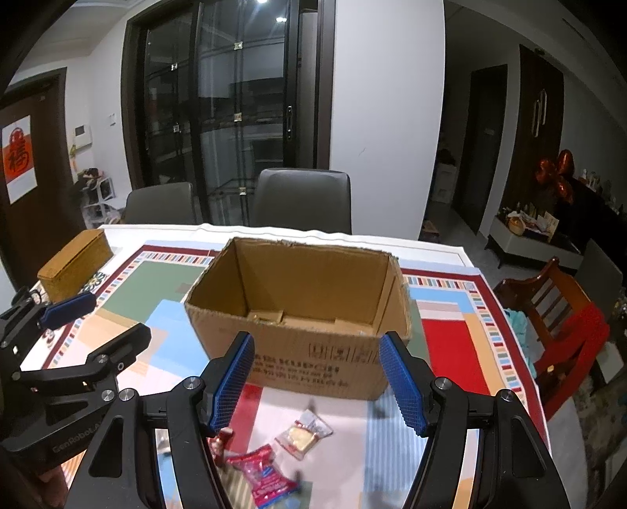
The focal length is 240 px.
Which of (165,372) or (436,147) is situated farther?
(436,147)

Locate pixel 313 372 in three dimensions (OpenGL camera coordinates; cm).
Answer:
(-0.4, -11.3, -25.0)

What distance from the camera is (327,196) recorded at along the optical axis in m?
0.87

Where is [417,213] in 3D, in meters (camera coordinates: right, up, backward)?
(0.602, 0.338, -1.331)

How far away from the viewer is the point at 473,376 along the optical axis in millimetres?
304

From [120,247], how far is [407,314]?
846mm

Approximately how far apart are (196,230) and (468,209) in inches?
120.59

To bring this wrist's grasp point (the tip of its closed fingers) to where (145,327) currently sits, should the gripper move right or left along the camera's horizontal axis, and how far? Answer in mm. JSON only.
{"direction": "left", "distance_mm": 111}

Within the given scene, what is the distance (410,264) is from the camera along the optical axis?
55.7 cm

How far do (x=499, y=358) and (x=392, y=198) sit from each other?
3.726 feet

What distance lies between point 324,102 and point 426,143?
58.5 centimetres

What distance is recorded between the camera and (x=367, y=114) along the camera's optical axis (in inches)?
41.13

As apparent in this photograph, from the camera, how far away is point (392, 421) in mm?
263

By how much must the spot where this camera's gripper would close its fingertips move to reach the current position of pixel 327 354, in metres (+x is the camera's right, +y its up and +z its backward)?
(0.009, -0.044, -0.093)

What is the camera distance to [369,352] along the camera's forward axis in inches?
8.39

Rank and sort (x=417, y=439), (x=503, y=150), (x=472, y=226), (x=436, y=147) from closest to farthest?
(x=417, y=439), (x=436, y=147), (x=503, y=150), (x=472, y=226)

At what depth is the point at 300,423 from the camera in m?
0.26

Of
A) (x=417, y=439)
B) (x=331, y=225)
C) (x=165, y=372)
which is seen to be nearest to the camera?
(x=417, y=439)

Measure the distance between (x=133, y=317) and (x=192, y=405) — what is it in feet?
1.51

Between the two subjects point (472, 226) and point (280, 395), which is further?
point (472, 226)

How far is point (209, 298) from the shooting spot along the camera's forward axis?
27.7cm

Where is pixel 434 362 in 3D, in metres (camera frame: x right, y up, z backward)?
(0.188, -0.149, -0.335)

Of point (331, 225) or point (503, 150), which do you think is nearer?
point (331, 225)

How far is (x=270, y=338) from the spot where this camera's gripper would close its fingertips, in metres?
0.11

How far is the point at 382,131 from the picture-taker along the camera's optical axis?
1089 millimetres

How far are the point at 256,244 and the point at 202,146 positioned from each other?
4.819ft

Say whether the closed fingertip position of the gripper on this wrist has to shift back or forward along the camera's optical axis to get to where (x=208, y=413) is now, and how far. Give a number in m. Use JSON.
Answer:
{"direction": "back", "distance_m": 0.066}
